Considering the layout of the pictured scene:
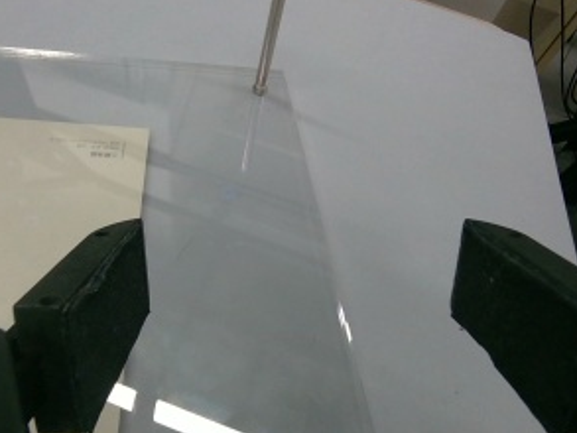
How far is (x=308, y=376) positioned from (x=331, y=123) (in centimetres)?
13.7

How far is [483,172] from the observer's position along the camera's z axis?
232 millimetres

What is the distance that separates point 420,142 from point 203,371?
167 mm

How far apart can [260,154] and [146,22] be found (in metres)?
0.122

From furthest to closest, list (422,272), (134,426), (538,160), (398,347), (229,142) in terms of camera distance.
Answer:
1. (538,160)
2. (229,142)
3. (422,272)
4. (398,347)
5. (134,426)

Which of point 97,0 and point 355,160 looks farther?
point 97,0

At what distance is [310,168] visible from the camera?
0.670 feet

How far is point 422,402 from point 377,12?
0.281m

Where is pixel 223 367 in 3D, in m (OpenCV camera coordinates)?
(-0.021, 0.049, 0.138)

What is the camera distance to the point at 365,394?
0.143m

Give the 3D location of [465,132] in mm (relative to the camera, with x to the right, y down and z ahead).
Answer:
(101, -48, 251)

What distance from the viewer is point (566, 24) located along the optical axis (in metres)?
1.213

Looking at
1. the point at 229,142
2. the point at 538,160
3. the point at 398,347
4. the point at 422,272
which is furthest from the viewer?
the point at 538,160

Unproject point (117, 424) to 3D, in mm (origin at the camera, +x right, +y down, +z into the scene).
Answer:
(-50, 60, 121)

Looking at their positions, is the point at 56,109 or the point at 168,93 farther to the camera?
the point at 168,93

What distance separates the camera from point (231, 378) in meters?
0.136

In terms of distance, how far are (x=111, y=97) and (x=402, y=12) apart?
0.783 ft

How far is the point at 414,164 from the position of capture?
223mm

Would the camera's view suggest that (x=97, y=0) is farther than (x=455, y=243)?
Yes

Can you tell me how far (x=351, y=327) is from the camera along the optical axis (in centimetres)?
15.7

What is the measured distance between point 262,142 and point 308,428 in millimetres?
128

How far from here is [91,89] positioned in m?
0.205

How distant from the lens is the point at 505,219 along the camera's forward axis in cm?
21.2
